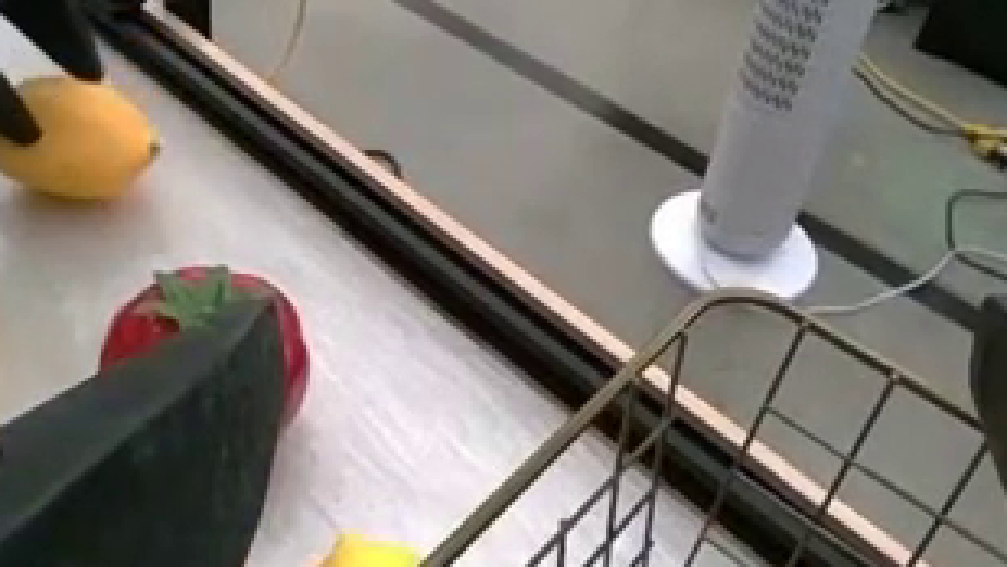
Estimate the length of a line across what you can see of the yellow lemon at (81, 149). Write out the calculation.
True span ≈ 5.4 cm
Edge pixels: (23, 103), (126, 184)
Span in pixels = √((126 − 23)² + (184 − 103)²) = 131 px
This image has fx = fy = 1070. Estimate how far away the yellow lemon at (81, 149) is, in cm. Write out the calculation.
Distance = focal length × true span ÷ span in pixels = 1070 × 5.4 ÷ 131 = 44.1 cm
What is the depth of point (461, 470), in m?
0.398
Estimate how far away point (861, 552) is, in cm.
38.0
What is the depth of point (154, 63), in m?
0.571
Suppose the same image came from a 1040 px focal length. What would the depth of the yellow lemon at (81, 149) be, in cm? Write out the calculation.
Distance = focal length × true span ÷ span in pixels = 1040 × 5.4 ÷ 131 = 42.9 cm
